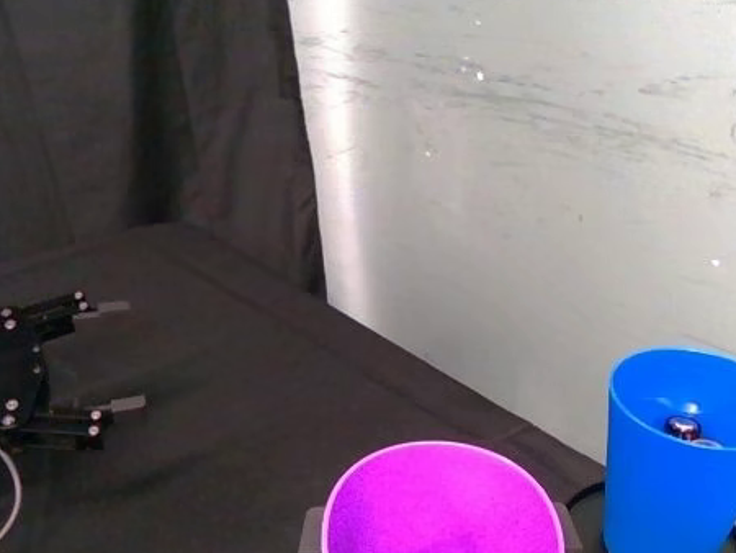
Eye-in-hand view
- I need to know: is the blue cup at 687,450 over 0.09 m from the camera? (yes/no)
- Yes.
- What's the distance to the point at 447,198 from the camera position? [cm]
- The camera is 89.9 cm from the point at 447,198.
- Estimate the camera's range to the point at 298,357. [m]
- 0.581 m.
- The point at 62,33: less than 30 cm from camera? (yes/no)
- No.
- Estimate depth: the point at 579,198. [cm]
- Its depth is about 73.4 cm.
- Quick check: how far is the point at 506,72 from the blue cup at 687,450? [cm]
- Estimated: 63.0 cm.
